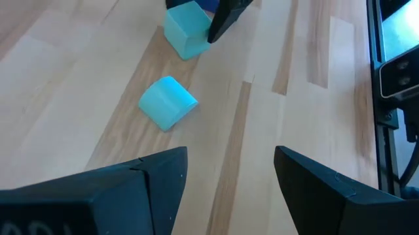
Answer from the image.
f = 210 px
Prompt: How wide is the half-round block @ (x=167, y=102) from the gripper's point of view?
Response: It's about 3.5 cm across.

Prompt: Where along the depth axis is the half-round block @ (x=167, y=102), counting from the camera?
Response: 15.7 cm or so.

